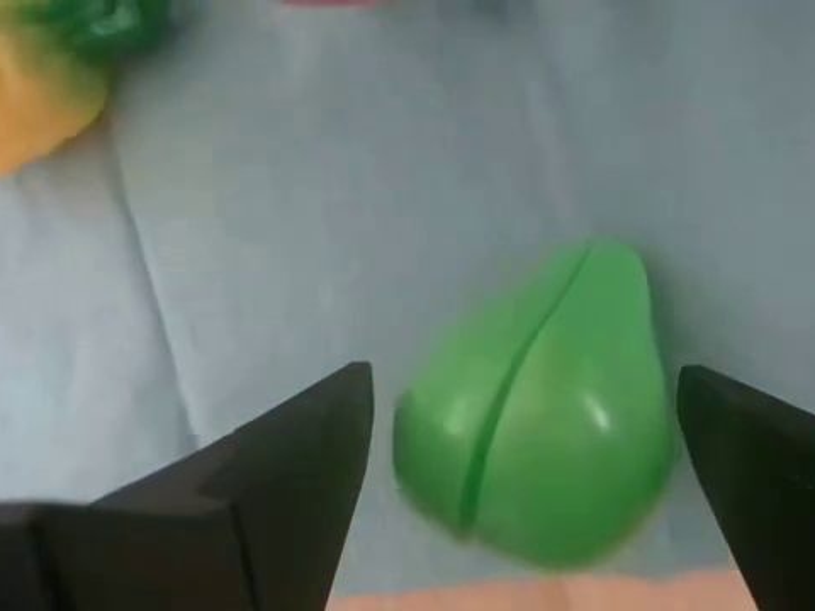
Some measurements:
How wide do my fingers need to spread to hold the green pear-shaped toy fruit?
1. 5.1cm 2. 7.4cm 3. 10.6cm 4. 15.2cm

1

